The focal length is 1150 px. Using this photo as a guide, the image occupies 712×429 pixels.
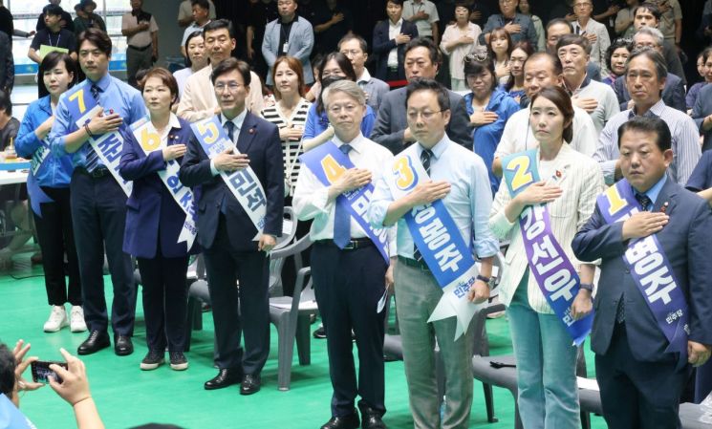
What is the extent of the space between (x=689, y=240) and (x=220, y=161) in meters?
2.49

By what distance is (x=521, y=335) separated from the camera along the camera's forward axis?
4.25 m

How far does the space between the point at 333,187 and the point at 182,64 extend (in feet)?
30.4

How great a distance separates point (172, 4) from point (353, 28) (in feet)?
10.7

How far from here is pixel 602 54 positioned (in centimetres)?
1014

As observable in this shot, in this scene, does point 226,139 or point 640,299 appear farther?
point 226,139

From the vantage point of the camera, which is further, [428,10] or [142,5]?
[142,5]

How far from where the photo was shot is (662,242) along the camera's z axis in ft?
12.1

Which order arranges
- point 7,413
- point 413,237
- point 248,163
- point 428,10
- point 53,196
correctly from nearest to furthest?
point 7,413
point 413,237
point 248,163
point 53,196
point 428,10

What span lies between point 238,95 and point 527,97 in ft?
5.38

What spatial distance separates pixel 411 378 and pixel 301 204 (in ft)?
3.08

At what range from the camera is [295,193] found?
5.10 metres

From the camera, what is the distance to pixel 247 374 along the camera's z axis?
18.7 feet

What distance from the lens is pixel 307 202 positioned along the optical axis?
498 centimetres

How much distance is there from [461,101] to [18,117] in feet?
34.6

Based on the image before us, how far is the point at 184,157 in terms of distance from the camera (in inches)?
224

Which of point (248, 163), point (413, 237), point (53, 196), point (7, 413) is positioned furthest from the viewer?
point (53, 196)

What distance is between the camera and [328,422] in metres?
5.07

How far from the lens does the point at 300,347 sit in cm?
620

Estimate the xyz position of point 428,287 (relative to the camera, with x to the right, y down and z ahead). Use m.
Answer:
(0.28, 0.28, 4.46)

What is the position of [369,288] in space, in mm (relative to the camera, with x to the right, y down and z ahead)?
(57, 314, 4922)

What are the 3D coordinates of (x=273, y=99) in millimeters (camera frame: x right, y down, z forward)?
(-516, -720, 7242)
